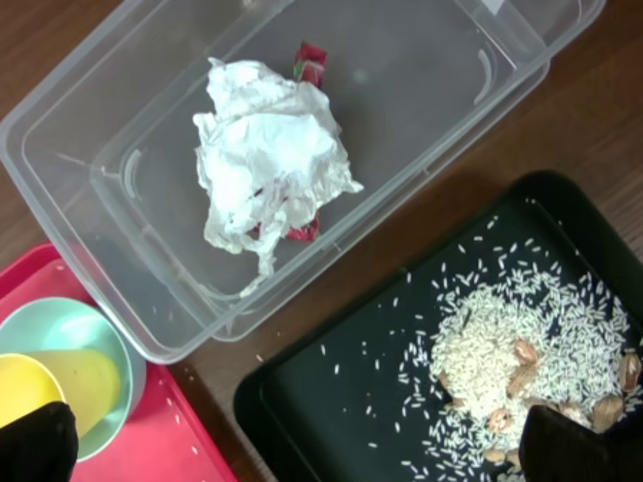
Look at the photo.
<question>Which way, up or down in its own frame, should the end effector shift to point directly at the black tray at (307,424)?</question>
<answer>down</answer>
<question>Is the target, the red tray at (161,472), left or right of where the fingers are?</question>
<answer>left</answer>
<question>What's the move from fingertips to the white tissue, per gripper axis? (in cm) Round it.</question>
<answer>left by 2 cm / up by 0 cm / forward by 24 cm</answer>
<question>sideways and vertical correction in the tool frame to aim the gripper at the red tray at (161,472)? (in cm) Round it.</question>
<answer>left by 11 cm / down by 24 cm</answer>
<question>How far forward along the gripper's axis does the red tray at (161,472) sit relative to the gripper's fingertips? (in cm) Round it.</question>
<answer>19 cm</answer>
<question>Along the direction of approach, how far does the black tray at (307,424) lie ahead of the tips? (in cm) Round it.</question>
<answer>19 cm</answer>
